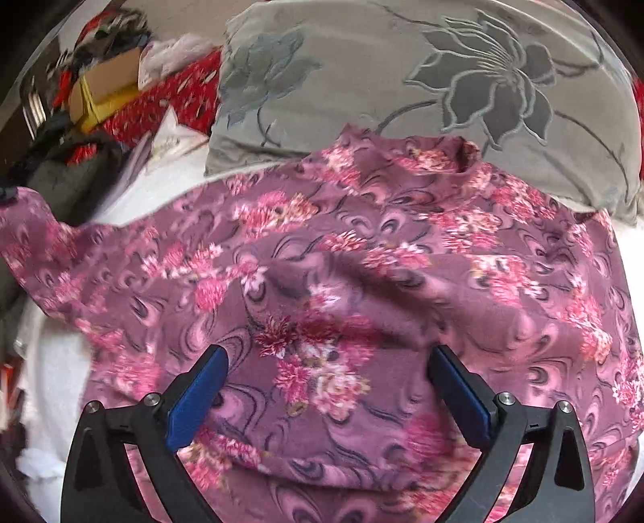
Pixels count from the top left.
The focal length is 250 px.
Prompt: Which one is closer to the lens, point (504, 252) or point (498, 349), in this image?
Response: point (498, 349)

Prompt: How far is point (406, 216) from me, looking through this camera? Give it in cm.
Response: 16.0 cm

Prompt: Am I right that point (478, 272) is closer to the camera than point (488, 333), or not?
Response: no

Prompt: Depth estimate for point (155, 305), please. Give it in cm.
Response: 13.7 cm

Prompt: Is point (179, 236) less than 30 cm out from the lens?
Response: yes

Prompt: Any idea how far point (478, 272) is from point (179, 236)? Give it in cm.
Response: 22.5 cm

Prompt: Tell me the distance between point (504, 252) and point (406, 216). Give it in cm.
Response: 7.5 cm

